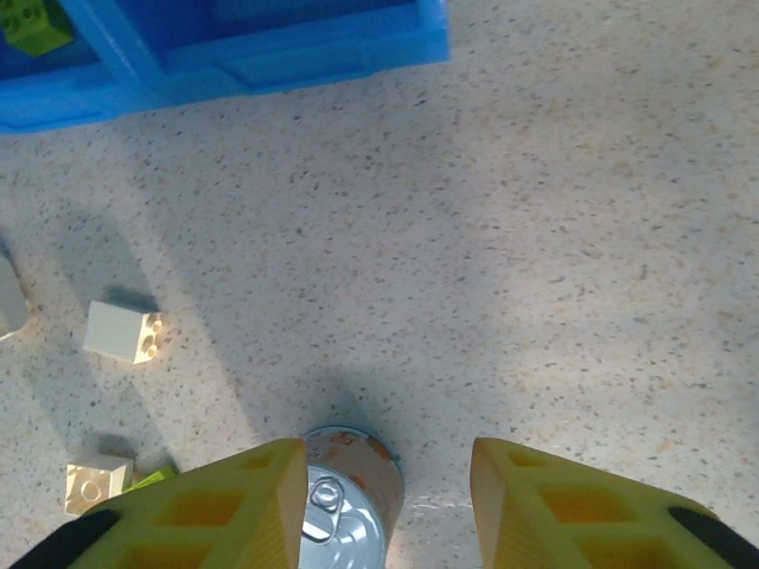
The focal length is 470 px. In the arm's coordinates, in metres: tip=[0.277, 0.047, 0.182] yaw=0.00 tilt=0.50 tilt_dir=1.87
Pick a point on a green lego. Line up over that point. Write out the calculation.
Green lego: at (36, 26)
Going straight down, the gripper lands at: (436, 355)
Gap right in the picture ≈ -0.236 m
Gap up in the picture ≈ 0.200 m
Picture right, in the arm's axes = (cos(yaw), sin(yaw)) = (cos(0.00), sin(0.00)) = (1.000, 0.000)
Picture up, in the arm's axes = (-sin(yaw), cos(yaw)) = (0.000, 1.000)
Move = gap right · picture right + gap up · picture up = -0.236 · (1.000, 0.000) + 0.200 · (0.000, 1.000) = (-0.236, 0.200) m
Goal = tip + move = (0.277, 0.047) + (-0.236, 0.200) = (0.041, 0.247) m
Distance to move = √((-0.236)² + 0.200²) = 0.309 m
Lined up already (within 0.02 m)? 0.309 ≥ 0.02, so no
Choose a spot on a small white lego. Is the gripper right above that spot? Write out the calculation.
Small white lego: at (120, 332)
Going straight down, the gripper lands at: (436, 355)
Gap right in the picture ≈ -0.190 m
Gap up in the picture ≈ 0.014 m
Picture right, in the arm's axes = (cos(yaw), sin(yaw)) = (cos(0.00), sin(0.00)) = (1.000, 0.000)
Picture up, in the arm's axes = (-sin(yaw), cos(yaw)) = (0.000, 1.000)
Move = gap right · picture right + gap up · picture up = -0.190 · (1.000, 0.000) + 0.014 · (0.000, 1.000) = (-0.190, 0.014) m
Goal = tip + move = (0.277, 0.047) + (-0.190, 0.014) = (0.087, 0.061) m
Distance to move = √((-0.190)² + 0.014²) = 0.191 m
Lined up (within 0.02 m)? 0.191 ≥ 0.02, so no
